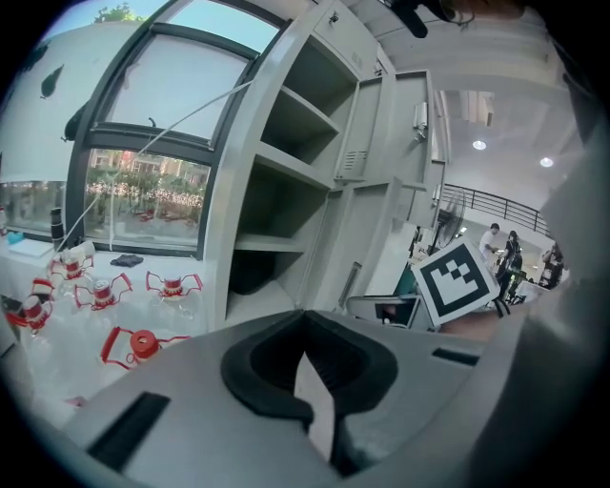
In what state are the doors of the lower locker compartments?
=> Open
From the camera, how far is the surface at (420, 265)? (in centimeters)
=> 12.0 cm
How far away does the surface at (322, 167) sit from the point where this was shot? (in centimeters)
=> 47.7 cm
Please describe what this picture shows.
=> A fisheye view over a gripper shows a grey locker beside a window, clear bottles with red caps and handles on the left, and a black-and-white marker with people in the background on the right.
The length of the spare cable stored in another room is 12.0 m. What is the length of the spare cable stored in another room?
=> 12.0 m
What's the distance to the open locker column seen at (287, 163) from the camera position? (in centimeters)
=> 30.8 cm
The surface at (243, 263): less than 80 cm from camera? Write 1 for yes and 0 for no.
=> 1
